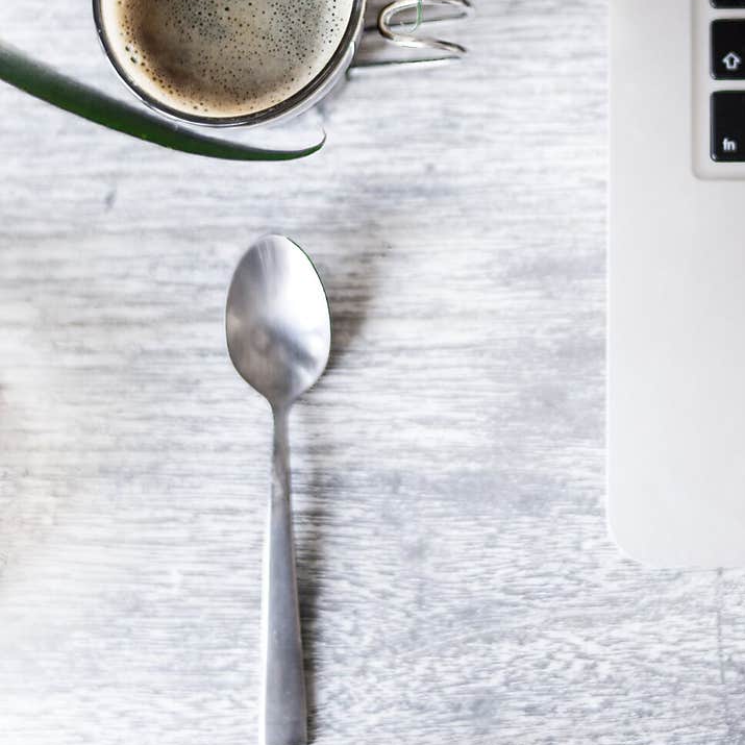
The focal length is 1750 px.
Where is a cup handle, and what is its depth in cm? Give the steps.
Pixel: (414, 31)
Opposite edges: (351, 65), (472, 6)
Span in the image = √((472 − 351)² + (65 − 6)²) = 135 px
Real span ≈ 3.5 cm
Depth = focal length × real span ÷ span in the image = 1750 × 3.5 ÷ 135 = 45.4 cm
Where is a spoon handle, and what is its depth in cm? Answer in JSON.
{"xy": [282, 612], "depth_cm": 45.8}
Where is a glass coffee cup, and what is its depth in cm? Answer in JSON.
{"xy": [242, 2], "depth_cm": 43.9}
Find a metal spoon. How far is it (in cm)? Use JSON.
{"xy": [280, 374], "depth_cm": 46.1}
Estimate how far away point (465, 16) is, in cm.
46.2
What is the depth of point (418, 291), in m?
0.47
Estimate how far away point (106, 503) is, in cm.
47.1
